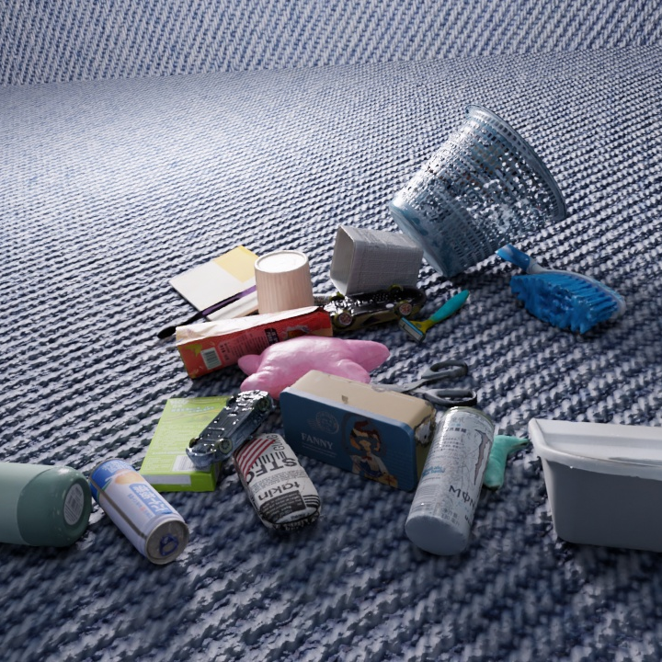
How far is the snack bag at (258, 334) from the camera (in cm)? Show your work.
Edge pixels: (180, 356), (326, 311)
Real size ≈ 20.5 cm
Apparent size = √((326 - 180)² + (356 - 311)²) = 153 px
Focal length ≈ 840 px
Distance from the camera = focal length · real size / apparent size = 840 · 20.5 / 153 = 112.5 cm
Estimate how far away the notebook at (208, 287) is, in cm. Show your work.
Edge pixels: (179, 294), (257, 256)
Real size ≈ 14.0 cm
Apparent size = √((257 - 179)² + (294 - 256)²) = 87 px
Distance from the camera = focal length · real size / apparent size = 840 · 14.0 / 87 = 135.2 cm
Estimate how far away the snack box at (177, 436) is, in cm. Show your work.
Edge pixels: (184, 397), (184, 491)
Real size ≈ 10.9 cm
Apparent size = 491 - 397 = 94 px
Distance from the camera = focal length · real size / apparent size = 840 · 10.9 / 94 = 97.4 cm
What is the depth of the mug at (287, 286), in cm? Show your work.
Edge pixels: (283, 249), (283, 311)
Real size ≈ 8.9 cm
Apparent size = 311 - 249 = 62 px
Distance from the camera = focal length · real size / apparent size = 840 · 8.9 / 62 = 120.6 cm
